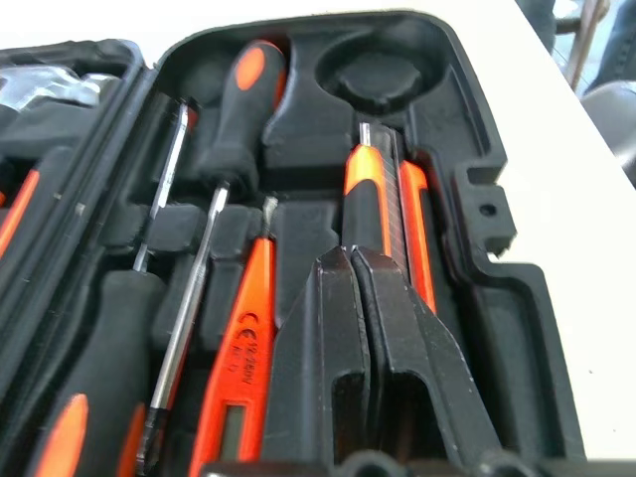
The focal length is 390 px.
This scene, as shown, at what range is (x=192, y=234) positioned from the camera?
0.131 metres

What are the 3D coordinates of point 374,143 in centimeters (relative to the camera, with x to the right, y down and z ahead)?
(2.1, -3.6, 14.7)

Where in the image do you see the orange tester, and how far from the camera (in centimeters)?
(240, 348), 10.8 centimeters

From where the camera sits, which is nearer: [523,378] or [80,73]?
[523,378]

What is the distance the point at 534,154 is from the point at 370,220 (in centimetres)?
8.6

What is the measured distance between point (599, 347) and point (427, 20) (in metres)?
0.148

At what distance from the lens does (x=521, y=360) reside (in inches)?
3.77

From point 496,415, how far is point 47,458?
110mm

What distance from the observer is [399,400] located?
5.8cm

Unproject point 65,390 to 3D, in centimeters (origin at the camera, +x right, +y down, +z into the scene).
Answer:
(-6.9, 4.1, 10.5)

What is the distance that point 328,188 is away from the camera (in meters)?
0.152

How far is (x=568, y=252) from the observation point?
133 millimetres

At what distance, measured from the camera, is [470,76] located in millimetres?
153

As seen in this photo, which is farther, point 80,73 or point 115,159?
point 80,73

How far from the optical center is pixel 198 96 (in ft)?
0.623

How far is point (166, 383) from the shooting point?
0.110 m

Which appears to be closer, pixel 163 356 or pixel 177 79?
pixel 163 356

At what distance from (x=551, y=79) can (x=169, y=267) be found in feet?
0.622
